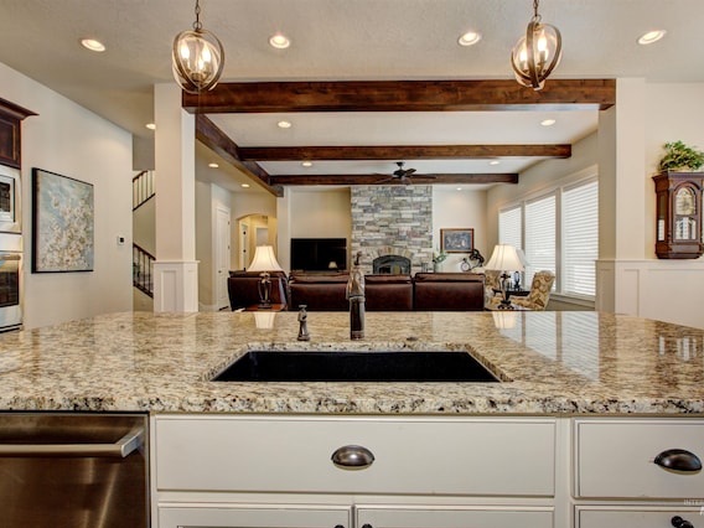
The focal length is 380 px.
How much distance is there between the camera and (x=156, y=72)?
341 cm

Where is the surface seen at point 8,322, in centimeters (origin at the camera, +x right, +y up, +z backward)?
(-266, -46, -294)

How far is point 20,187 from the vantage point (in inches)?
121

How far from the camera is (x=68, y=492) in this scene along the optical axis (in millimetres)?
740

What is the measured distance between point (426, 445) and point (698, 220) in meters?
4.26

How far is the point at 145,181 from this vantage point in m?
8.19

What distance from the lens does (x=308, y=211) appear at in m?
8.90

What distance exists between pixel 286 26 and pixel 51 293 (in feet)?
11.2

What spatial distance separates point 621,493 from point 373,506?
18.5 inches

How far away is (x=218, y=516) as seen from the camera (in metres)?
0.75

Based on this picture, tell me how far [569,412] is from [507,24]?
9.63ft

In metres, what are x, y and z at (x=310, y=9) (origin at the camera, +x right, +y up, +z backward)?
(-0.28, 1.71, -2.58)

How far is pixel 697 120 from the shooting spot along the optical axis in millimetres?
3806

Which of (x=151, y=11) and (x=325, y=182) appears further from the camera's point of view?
(x=325, y=182)

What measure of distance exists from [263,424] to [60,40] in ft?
11.9

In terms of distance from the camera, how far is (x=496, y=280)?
24.0 ft

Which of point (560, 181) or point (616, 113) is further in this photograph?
point (560, 181)

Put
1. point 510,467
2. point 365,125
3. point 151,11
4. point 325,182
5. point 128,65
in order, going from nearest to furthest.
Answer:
point 510,467 < point 151,11 < point 128,65 < point 365,125 < point 325,182

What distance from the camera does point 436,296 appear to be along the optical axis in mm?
4039

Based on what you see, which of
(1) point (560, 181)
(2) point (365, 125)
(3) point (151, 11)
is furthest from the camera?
(1) point (560, 181)

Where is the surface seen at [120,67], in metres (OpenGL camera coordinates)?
(-2.02, 1.72, -3.34)

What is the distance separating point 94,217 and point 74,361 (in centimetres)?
426

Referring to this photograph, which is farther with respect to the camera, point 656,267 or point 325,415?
point 656,267
